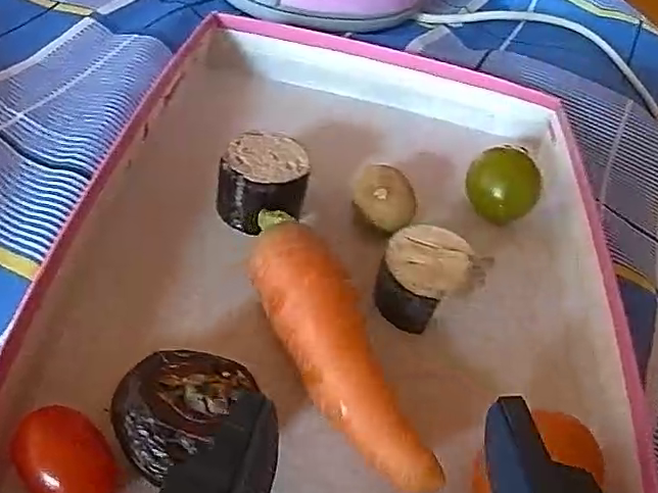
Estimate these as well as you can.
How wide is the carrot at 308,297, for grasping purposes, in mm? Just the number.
22
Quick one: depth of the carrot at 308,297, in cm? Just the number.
18.6
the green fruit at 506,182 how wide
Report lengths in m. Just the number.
0.032
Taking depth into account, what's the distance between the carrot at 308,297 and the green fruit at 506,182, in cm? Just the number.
11.1
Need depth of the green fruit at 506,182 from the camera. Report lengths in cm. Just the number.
25.7
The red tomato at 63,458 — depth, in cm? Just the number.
13.5
